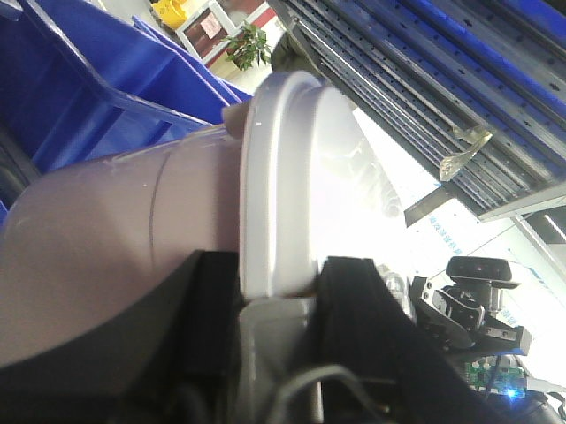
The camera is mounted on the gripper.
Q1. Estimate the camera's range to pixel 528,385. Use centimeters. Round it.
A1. 49 centimeters

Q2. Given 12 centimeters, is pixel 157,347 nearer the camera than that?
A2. yes

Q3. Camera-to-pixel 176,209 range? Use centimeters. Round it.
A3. 13 centimeters

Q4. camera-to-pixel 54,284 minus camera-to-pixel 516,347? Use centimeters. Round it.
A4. -34 centimeters

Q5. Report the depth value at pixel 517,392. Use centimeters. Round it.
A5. 49 centimeters

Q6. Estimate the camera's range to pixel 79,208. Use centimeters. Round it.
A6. 15 centimeters

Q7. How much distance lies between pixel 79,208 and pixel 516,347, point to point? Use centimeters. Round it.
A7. 50 centimeters

